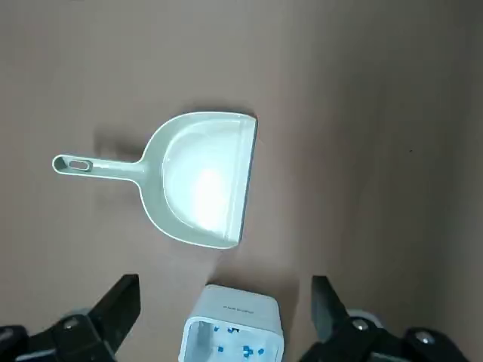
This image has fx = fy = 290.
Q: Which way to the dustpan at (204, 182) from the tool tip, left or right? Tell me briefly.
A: I'm going with left.
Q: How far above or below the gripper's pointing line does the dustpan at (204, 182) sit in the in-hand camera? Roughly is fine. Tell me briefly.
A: It's 1 cm up.
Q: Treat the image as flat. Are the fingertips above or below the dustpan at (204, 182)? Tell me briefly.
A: In the image, the fingertips are below the dustpan at (204, 182).
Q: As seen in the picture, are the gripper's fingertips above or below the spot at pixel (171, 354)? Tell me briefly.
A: In the picture, the gripper's fingertips are above the spot at pixel (171, 354).
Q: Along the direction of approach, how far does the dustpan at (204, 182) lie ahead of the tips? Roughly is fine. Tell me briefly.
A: Looks like 37 cm.
